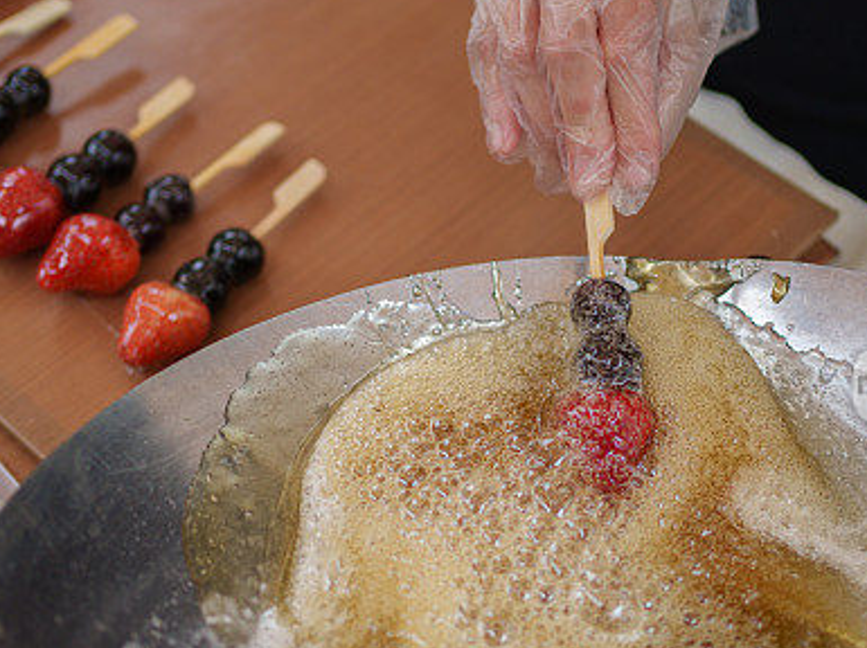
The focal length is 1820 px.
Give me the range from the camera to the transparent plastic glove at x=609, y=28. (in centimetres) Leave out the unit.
62.3
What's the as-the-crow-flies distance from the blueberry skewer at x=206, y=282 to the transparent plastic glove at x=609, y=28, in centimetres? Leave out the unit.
18.1
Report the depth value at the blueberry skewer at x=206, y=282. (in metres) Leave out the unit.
0.689
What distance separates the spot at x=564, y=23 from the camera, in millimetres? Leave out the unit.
620
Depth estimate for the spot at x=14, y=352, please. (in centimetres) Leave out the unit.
68.1
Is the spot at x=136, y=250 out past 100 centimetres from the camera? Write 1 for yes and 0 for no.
0
